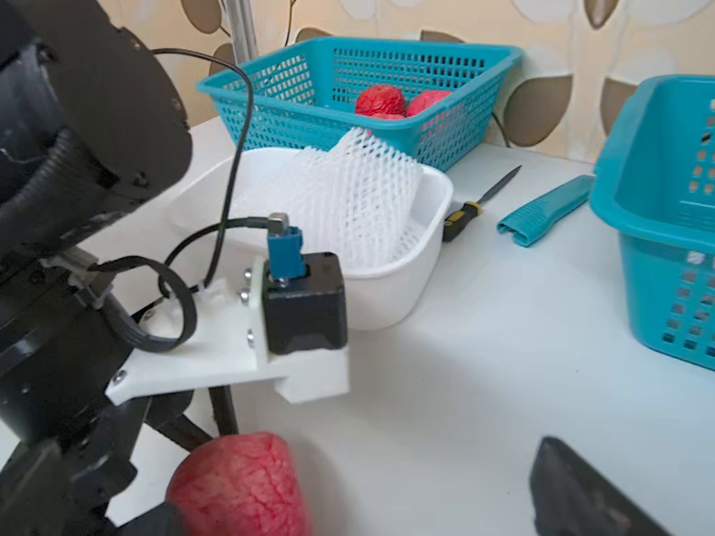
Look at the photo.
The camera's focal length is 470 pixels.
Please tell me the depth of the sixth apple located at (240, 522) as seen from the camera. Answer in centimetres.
approx. 21.6 centimetres
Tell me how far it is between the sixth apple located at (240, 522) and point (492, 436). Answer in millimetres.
approx. 154 millimetres
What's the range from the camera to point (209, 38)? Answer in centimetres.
approx. 80.9 centimetres
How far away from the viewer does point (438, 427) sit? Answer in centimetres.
approx. 30.5 centimetres
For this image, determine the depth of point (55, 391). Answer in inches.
approx. 6.4 inches
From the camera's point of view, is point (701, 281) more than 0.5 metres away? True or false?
false
